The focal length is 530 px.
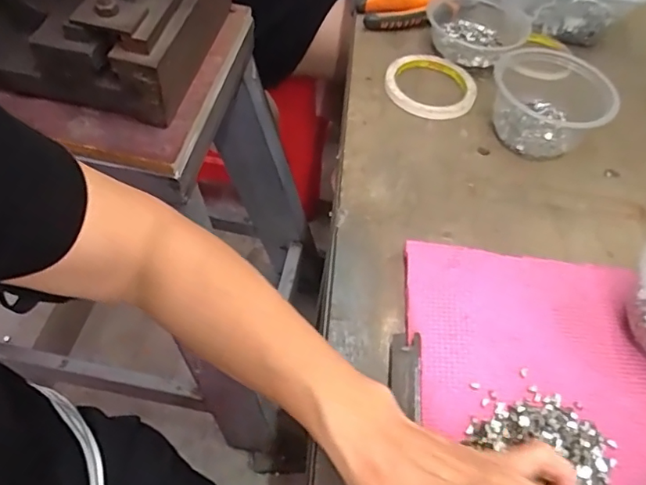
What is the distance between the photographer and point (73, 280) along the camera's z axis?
32.1 cm

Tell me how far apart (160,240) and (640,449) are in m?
0.346

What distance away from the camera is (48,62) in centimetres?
50.9

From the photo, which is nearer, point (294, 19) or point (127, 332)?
point (294, 19)

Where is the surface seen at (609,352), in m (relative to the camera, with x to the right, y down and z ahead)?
(0.215, 0.082, 0.394)

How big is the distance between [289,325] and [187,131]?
0.302 metres

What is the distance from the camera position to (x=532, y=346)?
0.388 meters

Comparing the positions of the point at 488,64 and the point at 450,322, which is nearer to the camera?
the point at 450,322

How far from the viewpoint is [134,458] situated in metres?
0.468

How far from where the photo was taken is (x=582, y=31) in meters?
0.626

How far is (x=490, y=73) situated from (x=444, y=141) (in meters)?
0.124

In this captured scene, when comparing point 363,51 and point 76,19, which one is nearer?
point 76,19

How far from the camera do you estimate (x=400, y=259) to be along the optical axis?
0.436m

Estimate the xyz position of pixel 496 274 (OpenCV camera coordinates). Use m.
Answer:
(0.139, 0.026, 0.422)

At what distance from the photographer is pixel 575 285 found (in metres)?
0.425

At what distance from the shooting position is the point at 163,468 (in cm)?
48.1

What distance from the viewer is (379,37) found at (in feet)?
2.019

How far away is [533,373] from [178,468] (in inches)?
13.26

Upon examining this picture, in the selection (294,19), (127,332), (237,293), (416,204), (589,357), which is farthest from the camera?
(127,332)

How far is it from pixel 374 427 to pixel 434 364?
109 mm

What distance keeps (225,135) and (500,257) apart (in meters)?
0.543

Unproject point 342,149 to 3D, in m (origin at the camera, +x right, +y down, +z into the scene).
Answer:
(0.019, -0.089, 0.506)

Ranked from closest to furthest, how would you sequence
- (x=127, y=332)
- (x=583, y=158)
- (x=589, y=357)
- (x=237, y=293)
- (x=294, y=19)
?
(x=237, y=293), (x=589, y=357), (x=583, y=158), (x=294, y=19), (x=127, y=332)
